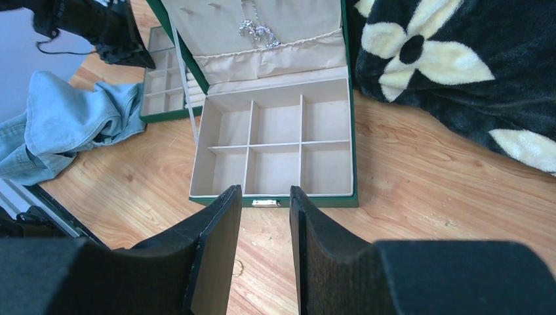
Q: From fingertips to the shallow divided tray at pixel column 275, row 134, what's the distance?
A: 308 millimeters
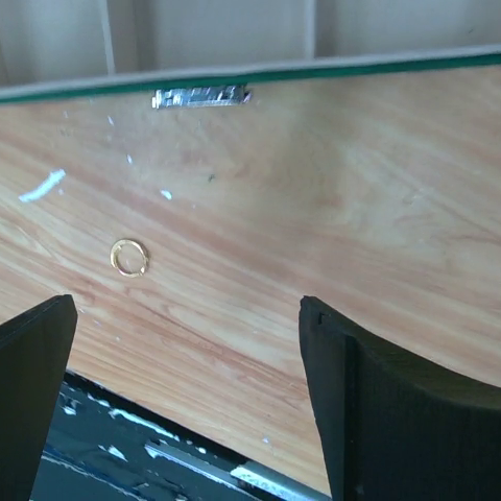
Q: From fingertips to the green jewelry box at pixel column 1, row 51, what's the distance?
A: 162 millimeters
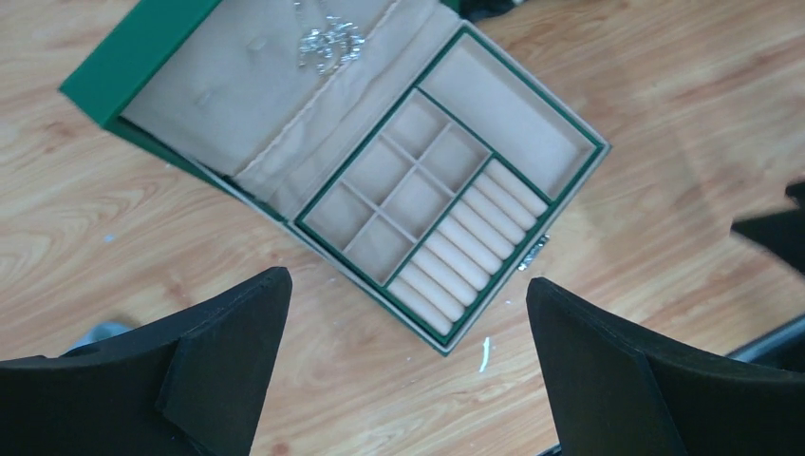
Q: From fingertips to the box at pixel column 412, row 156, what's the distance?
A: 215 millimeters
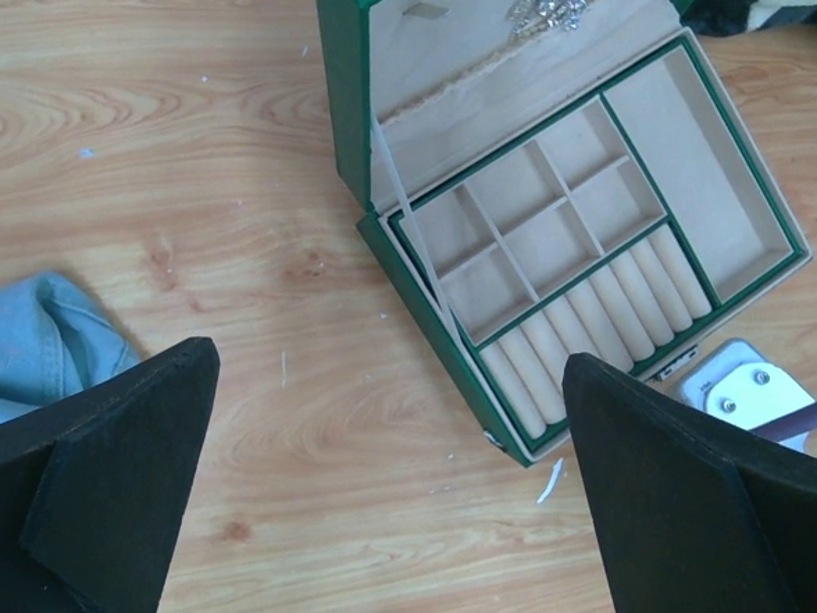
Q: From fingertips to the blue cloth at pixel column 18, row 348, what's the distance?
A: 255 millimeters
